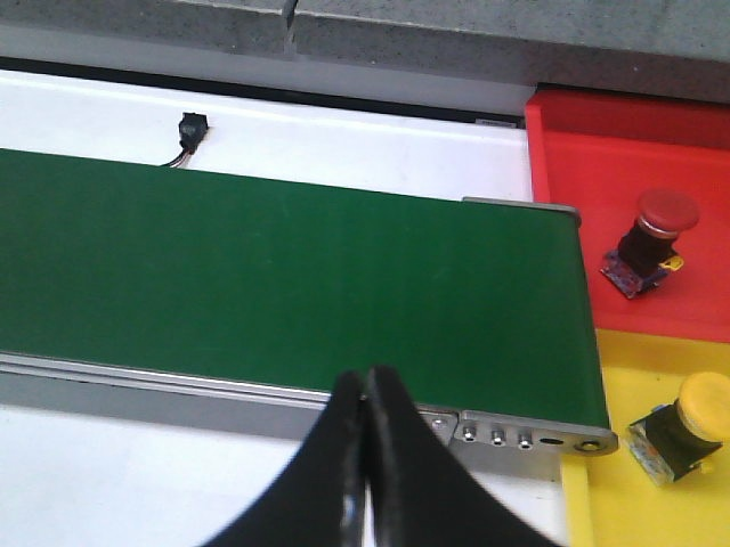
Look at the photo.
Input: Find the depth of point (435,262).
Output: Point (435,262) sits about 34.3 centimetres away.
Input: Depth to point (428,376), please.
Output: Somewhere near 29.7 centimetres.
Input: am i right that point (294,197) is further from camera than point (528,148)
True or false?
Output: False.
Input: What's the depth of point (470,181) in this frame?
Output: It's roughly 48.8 centimetres from the lens.
Input: Which lies at a shorter distance from the camera: point (406,466) or point (663,127)?
Output: Point (406,466) is closer to the camera.
